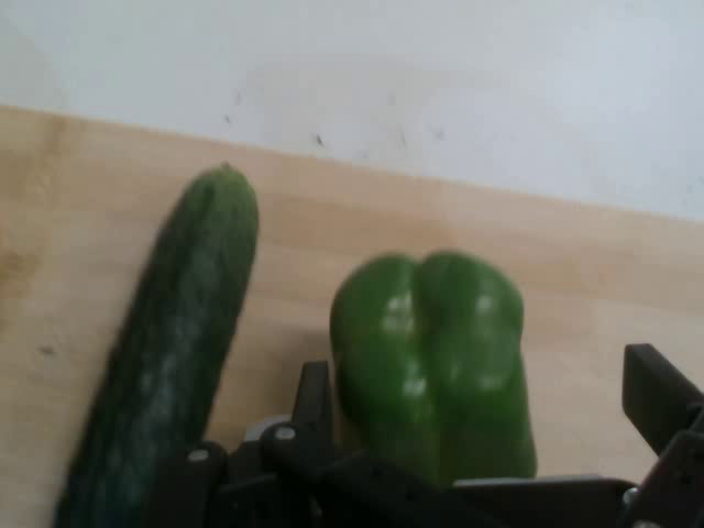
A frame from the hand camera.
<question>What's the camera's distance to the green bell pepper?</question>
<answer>18.7 cm</answer>
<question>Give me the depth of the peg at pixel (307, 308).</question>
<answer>no peg visible</answer>
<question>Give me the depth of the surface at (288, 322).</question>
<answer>26.7 cm</answer>
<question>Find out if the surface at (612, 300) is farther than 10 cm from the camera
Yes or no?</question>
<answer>yes</answer>
